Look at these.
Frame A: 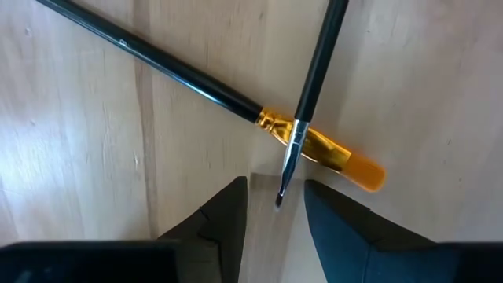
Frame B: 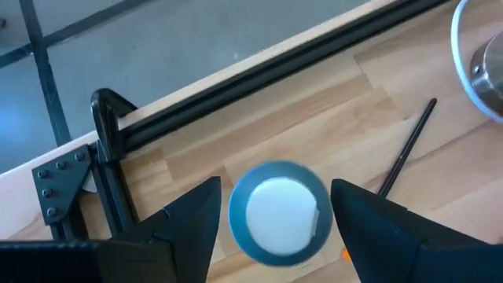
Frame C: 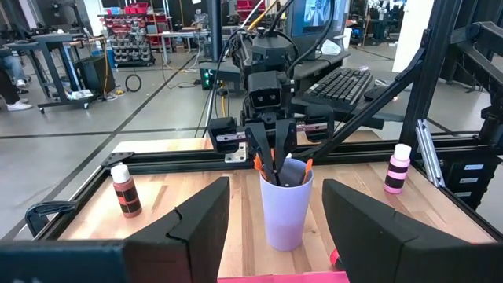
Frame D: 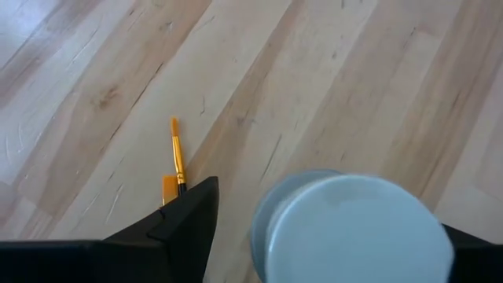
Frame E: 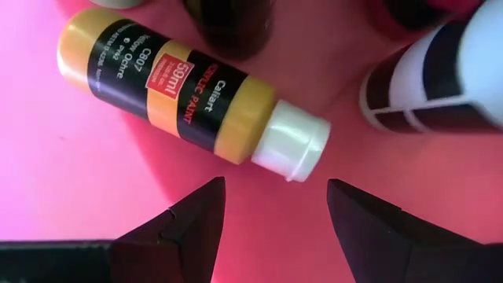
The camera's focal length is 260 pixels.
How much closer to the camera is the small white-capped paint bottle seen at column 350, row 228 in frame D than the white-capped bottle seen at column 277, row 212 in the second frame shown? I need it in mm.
40 millimeters
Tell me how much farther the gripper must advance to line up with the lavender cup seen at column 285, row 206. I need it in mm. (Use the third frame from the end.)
roughly 201 millimeters
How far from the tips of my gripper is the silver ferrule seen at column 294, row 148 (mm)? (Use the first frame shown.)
roughly 22 millimeters
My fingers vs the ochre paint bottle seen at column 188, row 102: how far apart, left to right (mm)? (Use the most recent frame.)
left by 31 millimeters
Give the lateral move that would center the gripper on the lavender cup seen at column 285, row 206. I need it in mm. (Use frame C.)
right by 33 millimeters
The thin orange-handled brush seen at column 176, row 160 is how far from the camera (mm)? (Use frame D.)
roughly 136 millimeters
